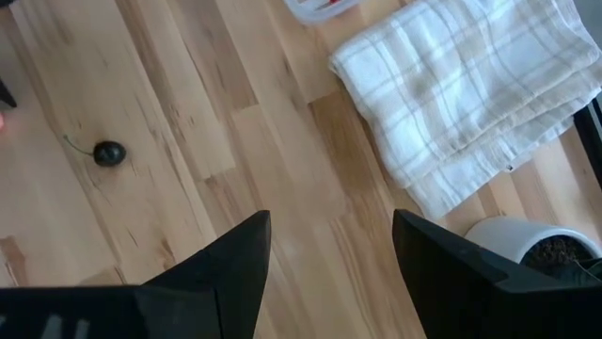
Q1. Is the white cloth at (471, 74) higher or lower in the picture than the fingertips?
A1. Higher.

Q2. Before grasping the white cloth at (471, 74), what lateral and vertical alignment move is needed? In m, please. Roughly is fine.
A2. Right 0.15 m, up 0.04 m.

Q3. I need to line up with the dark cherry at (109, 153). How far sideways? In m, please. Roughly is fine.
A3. Left 0.19 m.

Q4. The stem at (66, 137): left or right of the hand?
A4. Left.

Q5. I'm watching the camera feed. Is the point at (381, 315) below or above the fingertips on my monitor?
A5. Below.

